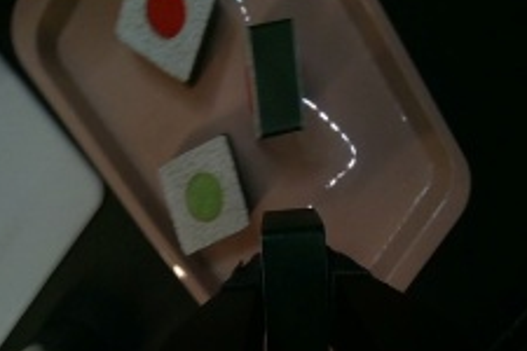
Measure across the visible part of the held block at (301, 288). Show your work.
Physical size ≈ 1.7 cm
Edge pixels: (263, 288), (329, 288)
Size in the image = 329 − 263 = 66 px
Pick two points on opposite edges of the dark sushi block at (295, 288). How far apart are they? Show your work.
Physical size ≈ 1.7 cm
Edge pixels: (263, 288), (329, 288)
Size in the image = 329 − 263 = 66 px
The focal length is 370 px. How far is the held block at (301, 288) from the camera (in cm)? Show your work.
Distance from the camera = focal length × physical size ÷ size in the image = 370 × 1.7 ÷ 66 = 9.5 cm
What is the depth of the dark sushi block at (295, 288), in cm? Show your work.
Distance from the camera = focal length × physical size ÷ size in the image = 370 × 1.7 ÷ 66 = 9.5 cm
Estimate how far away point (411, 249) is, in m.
0.20
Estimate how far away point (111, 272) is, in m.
0.21
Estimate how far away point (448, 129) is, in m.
0.19
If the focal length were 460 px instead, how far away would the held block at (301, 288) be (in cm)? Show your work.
Distance from the camera = focal length × physical size ÷ size in the image = 460 × 1.7 ÷ 66 = 11.8 cm
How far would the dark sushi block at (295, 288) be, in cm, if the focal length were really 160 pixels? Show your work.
Distance from the camera = focal length × physical size ÷ size in the image = 160 × 1.7 ÷ 66 = 4.1 cm
